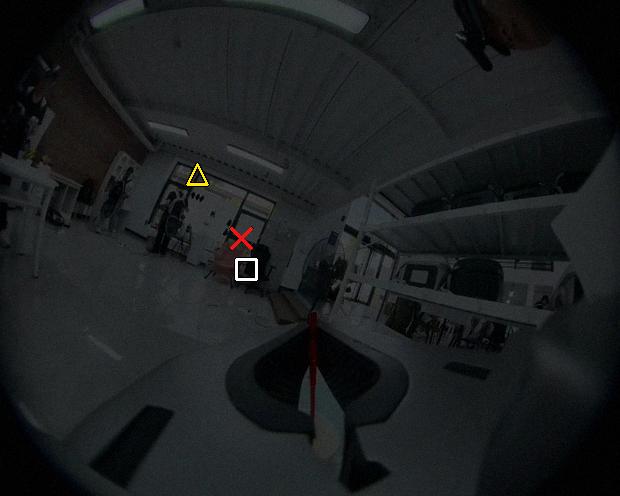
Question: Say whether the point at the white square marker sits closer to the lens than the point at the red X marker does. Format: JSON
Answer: {"result": true}

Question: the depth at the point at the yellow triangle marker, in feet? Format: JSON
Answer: {"result_ft": 11.4}

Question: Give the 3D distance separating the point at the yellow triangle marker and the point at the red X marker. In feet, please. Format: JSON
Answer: {"result_ft": 8.1}

